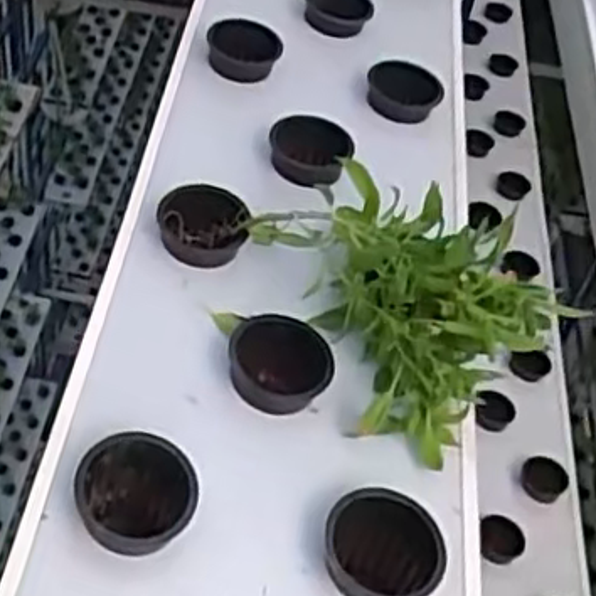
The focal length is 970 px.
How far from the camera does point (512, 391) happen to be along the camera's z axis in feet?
5.738

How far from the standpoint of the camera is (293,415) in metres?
0.714

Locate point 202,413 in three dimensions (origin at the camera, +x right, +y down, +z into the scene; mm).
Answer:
(-69, 82, 708)

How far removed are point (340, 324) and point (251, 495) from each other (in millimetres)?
164

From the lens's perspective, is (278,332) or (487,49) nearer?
(278,332)

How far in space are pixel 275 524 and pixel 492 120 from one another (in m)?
1.796

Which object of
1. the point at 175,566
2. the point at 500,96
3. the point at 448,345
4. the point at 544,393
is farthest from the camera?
the point at 500,96

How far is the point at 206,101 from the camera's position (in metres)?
1.006

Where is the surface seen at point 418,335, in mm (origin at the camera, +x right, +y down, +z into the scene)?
(85, 26, 708)

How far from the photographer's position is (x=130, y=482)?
688 mm

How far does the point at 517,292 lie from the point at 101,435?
0.313m

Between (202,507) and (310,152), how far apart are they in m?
0.332

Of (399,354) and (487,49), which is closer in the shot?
(399,354)

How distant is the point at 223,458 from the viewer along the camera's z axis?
690 mm

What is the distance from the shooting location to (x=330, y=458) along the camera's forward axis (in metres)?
0.696

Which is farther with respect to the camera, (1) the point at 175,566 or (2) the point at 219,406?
(2) the point at 219,406

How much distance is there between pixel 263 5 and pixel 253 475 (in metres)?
0.584

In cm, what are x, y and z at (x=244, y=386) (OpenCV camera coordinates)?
(-3.9, 6.4, 71.7)

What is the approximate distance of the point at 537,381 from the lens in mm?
1781

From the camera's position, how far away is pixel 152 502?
2.277ft

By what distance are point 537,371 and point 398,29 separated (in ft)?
3.020

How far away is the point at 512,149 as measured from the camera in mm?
2249

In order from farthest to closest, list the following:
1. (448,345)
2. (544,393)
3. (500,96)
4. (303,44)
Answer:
(500,96) → (544,393) → (303,44) → (448,345)
